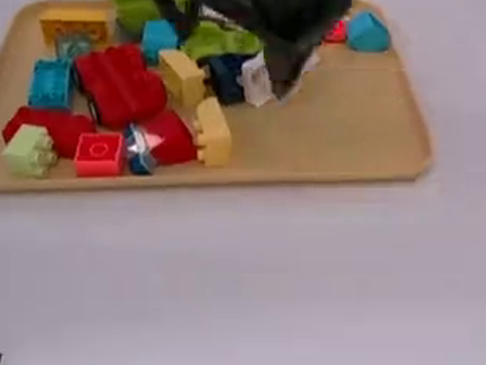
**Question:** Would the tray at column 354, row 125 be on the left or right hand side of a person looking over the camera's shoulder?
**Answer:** right

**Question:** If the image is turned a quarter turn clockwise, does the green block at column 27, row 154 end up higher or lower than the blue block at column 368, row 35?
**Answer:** higher

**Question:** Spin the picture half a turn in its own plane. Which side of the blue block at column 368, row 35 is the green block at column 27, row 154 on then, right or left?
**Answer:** right

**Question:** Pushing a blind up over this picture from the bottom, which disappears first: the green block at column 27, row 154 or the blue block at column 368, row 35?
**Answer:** the green block

